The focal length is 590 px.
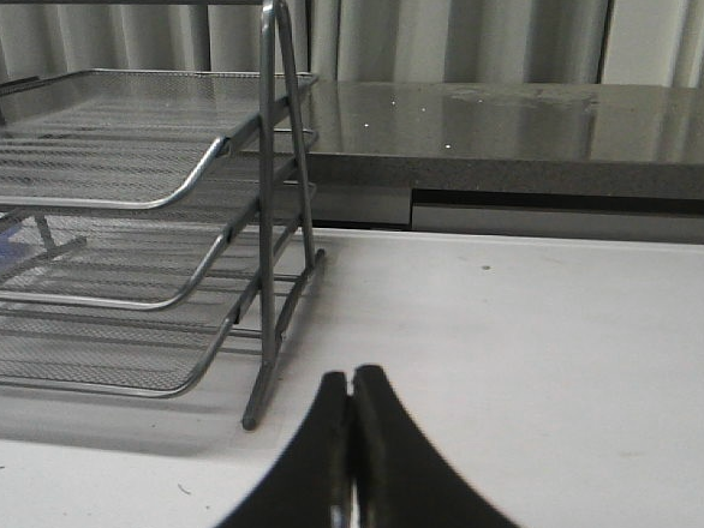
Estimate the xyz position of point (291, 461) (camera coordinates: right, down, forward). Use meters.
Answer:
(-0.008, 0.027, 0.081)

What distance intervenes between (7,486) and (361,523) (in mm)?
342

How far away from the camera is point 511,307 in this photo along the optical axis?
54.4cm

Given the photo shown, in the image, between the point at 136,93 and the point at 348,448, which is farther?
the point at 136,93

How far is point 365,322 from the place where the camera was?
52.3 centimetres

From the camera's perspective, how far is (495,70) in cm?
117.1

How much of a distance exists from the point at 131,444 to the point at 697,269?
55.7 centimetres

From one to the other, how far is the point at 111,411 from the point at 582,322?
0.39 metres

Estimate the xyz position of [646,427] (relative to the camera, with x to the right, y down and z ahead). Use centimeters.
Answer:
(19.5, 10.8, 39.9)

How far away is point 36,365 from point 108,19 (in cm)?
104.4

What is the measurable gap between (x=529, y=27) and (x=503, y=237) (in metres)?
0.60

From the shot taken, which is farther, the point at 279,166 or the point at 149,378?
the point at 279,166

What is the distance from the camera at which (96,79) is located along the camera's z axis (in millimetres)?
590

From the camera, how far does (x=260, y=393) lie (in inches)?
16.39

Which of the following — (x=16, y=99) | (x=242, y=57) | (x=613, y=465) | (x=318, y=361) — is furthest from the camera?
(x=242, y=57)

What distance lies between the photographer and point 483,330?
0.51m

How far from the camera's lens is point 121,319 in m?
0.51

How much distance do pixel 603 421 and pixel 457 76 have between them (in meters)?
0.92

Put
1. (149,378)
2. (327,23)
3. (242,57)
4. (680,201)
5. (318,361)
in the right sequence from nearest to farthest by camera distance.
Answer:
1. (149,378)
2. (318,361)
3. (680,201)
4. (327,23)
5. (242,57)

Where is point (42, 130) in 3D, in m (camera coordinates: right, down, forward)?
(-0.262, -0.114, 0.502)

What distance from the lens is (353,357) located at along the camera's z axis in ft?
1.55

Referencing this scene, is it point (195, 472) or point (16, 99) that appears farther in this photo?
point (16, 99)

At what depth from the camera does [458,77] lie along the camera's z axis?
118.9 centimetres
